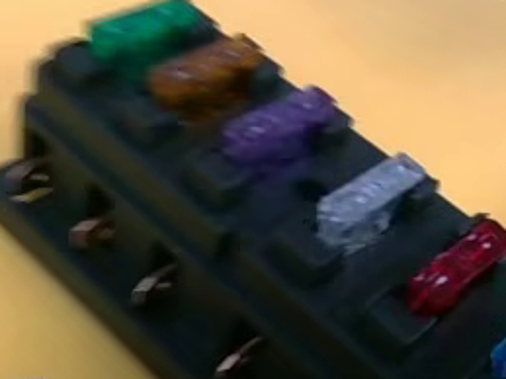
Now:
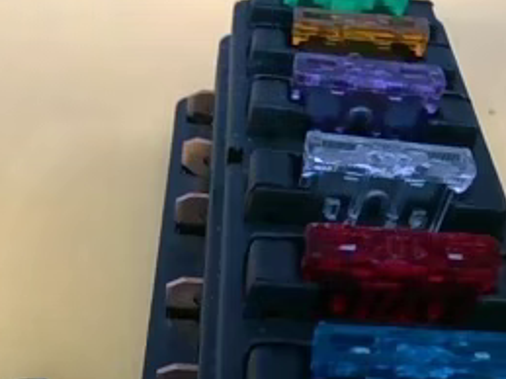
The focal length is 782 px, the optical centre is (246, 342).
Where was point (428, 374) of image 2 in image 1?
moved
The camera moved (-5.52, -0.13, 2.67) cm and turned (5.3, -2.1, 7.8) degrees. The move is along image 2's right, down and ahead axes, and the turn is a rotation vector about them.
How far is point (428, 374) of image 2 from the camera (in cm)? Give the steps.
Same point in image 1: it moved, so can't triangulate
Depth by eye ≈ 7.4 cm
